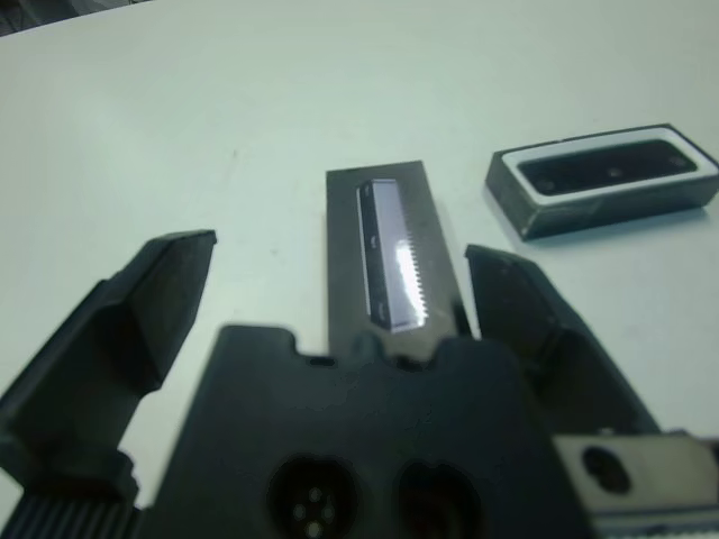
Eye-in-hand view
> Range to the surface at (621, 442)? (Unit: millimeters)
~49 millimeters
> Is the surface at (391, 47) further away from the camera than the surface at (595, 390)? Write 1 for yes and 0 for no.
1
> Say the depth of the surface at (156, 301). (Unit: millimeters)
~83 millimeters
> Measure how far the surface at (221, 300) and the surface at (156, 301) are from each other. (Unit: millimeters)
~104 millimeters
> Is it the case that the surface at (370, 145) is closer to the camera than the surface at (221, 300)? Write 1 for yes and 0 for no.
0
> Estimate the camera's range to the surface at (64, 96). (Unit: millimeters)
~347 millimeters
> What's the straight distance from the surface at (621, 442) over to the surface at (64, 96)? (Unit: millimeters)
~502 millimeters
